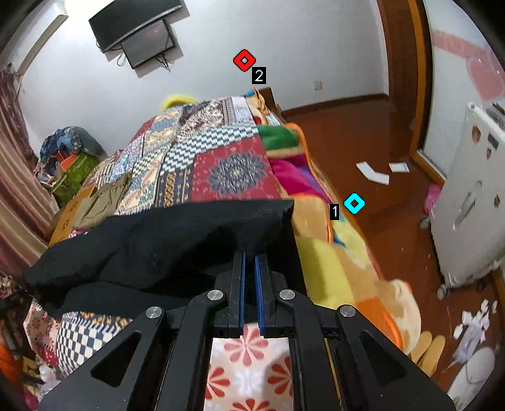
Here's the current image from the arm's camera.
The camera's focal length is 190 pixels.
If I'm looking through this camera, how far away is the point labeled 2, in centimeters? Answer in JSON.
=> {"estimate_cm": 123.0}
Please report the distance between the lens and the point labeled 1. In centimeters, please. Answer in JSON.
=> {"estimate_cm": 88.5}
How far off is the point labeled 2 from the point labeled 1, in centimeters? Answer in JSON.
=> {"estimate_cm": 134.0}
